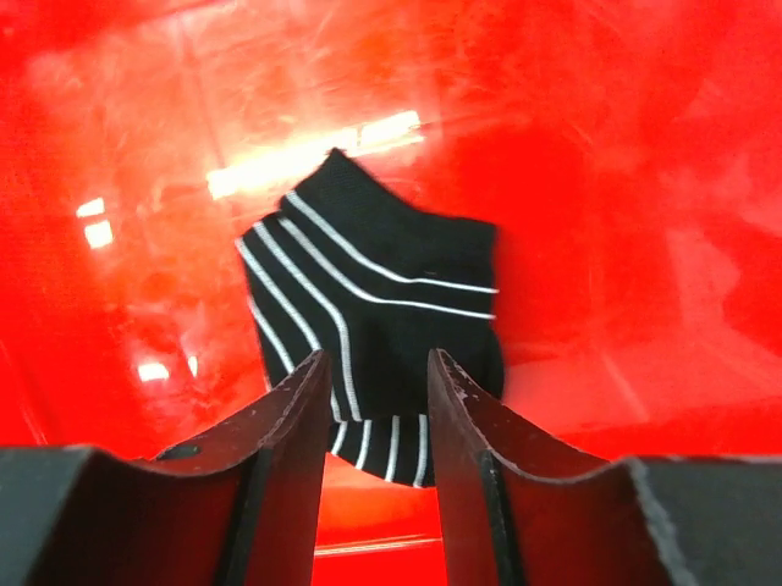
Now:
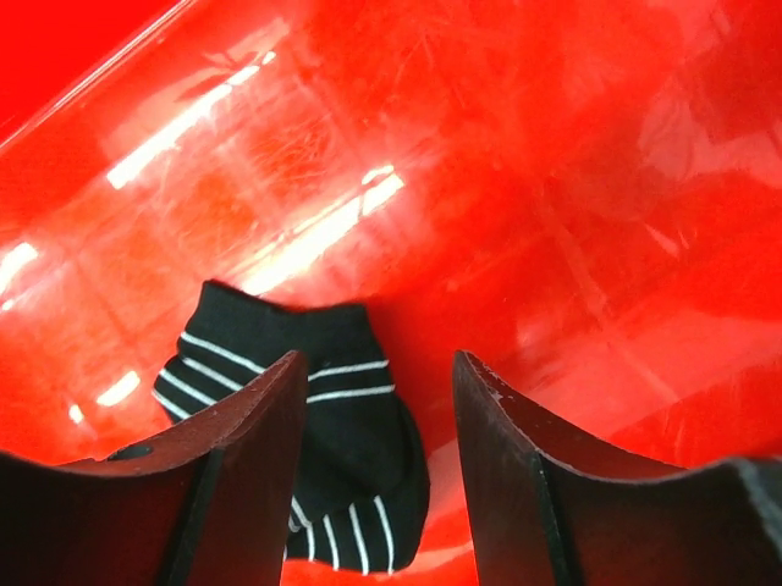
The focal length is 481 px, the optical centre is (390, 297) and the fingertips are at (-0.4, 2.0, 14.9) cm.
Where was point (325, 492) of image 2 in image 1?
[383, 395]
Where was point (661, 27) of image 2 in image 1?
out of view
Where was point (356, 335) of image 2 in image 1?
[473, 255]
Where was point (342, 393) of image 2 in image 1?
[439, 307]
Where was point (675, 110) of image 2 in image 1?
out of view
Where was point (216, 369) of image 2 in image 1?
[313, 241]
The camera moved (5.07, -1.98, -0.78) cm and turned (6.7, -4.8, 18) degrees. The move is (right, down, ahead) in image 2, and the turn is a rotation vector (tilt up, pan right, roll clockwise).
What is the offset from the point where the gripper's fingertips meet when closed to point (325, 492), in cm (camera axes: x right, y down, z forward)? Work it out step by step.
Match in image 1: (383, 395)
Lens distortion: small
With the camera's turn undone = (383, 395) rotated by (-6.7, 4.8, -18) degrees = (464, 446)
Shift in x = 464 - 325 = 139 px
Pixels from centre = 464 - 390 = 74 px
Depth = (focal length × move right - pixels from centre × move ahead) / shift = (481 × 5.07 - 74 × (-0.78)) / 139 = (2438.67 - (-57.72)) / 139 = 2496.39 / 139 = 18.0 cm
Right of the camera = (x - centre x) × depth / focal length = (325 - 390) × 18.0 / 481 = -2.4 cm
Down from the camera = (y - centre y) × depth / focal length = (492 - 297) × 18.0 / 481 = 7.3 cm
From the fingertips = (right, down, depth) - fingertips = (-2.4, 7.3, 18.0) - (-0.4, 2.0, 14.9) = (-2.0, 5.3, 3.1) cm
Between the fingers? no
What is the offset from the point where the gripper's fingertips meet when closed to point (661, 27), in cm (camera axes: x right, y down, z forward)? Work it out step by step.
Match in image 1: out of view, so can't triangulate
Depth by eye ≈ 14.6 cm
Right of the camera ≈ 8.4 cm
Down from the camera ≈ -8.3 cm
From the fingertips = (right, down, depth) - fingertips = (8.4, -8.3, 14.6) - (-0.4, 2.0, 14.9) = (8.8, -10.3, -0.3) cm
Between the fingers? no
